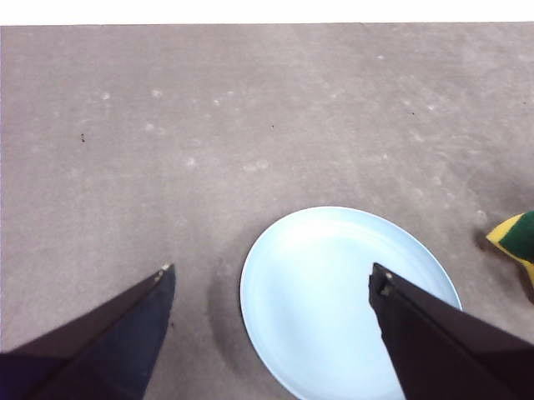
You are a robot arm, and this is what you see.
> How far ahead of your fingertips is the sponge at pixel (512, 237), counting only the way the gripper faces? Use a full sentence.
The sponge at pixel (512, 237) lies ahead of the gripper tips, along the gripper axis, by 0.251 meters.
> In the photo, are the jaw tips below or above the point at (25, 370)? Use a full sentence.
The jaw tips appear above the point at (25, 370) in the photo.
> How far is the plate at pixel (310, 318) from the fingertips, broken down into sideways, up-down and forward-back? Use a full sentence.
Using the gripper's own axes, the move from the fingertips to the plate at pixel (310, 318) is 0.034 meters right, 0.151 meters down and 0.172 meters forward.
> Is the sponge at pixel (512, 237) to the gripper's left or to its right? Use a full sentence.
The lateral correction needed for the sponge at pixel (512, 237) is to the right.
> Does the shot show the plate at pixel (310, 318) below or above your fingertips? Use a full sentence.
The plate at pixel (310, 318) appears below the fingertips in the shot.
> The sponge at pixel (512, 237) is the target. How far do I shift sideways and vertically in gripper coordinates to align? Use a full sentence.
Aligning the claw with the sponge at pixel (512, 237) in the gripper frame takes 0.254 meters right and 0.107 meters down.
